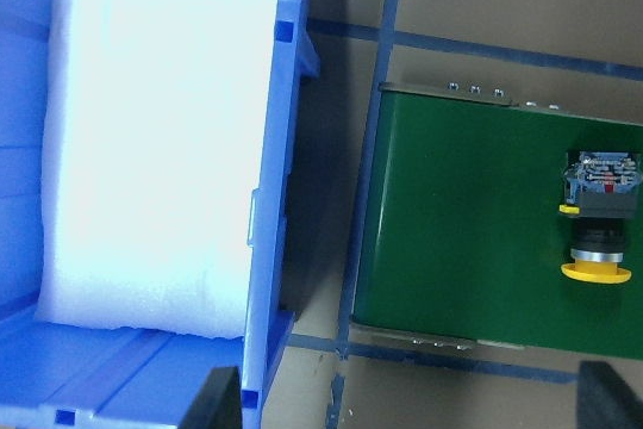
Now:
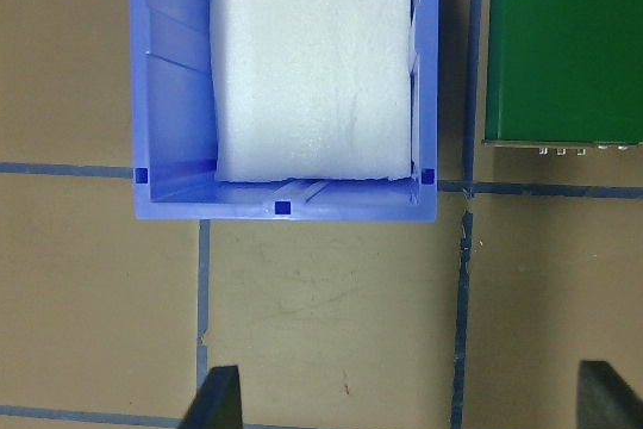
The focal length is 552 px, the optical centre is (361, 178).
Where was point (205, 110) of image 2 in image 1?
[25, 239]
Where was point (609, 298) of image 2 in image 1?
out of view
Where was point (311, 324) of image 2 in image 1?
out of view
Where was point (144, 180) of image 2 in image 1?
out of view
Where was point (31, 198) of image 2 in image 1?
out of view
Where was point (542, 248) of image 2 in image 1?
[419, 424]
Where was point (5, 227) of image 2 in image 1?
out of view
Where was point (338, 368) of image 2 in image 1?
out of view
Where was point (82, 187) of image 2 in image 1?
out of view
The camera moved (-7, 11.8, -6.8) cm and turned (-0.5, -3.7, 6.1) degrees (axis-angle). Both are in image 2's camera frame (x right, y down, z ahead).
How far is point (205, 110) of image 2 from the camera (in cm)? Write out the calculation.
Same point in image 1: (25, 239)
Lens distortion: small
Without the rotation = (25, 239) rotated by (0.5, 3.7, -6.1) degrees = (80, 264)
Parallax in y = 264 - 110 = 154 px
Pixels from centre = 264 - 178 = 86 px
Depth = (focal length * move down - pixels from centre * move ahead) / parallax = (552 * 11.8 - 86 * (-6.8)) / 154 = (6513.6 - (-584.8)) / 154 = 7098.4 / 154 = 46.1 cm
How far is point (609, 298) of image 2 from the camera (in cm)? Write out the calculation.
Same point in image 1: out of view, so can't triangulate
Depth: about 49.3 cm
